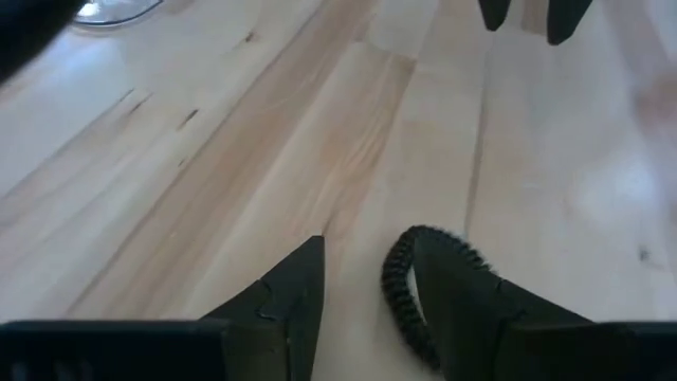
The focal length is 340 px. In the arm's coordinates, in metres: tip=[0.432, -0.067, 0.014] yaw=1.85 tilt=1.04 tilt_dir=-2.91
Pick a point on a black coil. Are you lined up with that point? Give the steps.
Black coil: at (409, 322)
Going straight down, the gripper lands at: (362, 287)
Offset right in the image ≈ 0.016 m
Offset up in the image ≈ -0.014 m
Image right, in the arm's axes = (cos(yaw), sin(yaw)) = (cos(1.85), sin(1.85)) = (-0.276, 0.961)
Image up, in the arm's axes = (-sin(yaw), cos(yaw)) = (-0.961, -0.276)
Move = offset right × image right + offset up × image up = 0.016 × (-0.276, 0.961) + (-0.014) × (-0.961, -0.276) = (0.009, 0.019) m
Target = tip + move = (0.432, -0.067) + (0.009, 0.019) = (0.441, -0.048) m
Distance to move = √(0.009² + 0.019²) = 0.021 m
Lined up (within 0.02 m)? 0.021 ≥ 0.02, so no
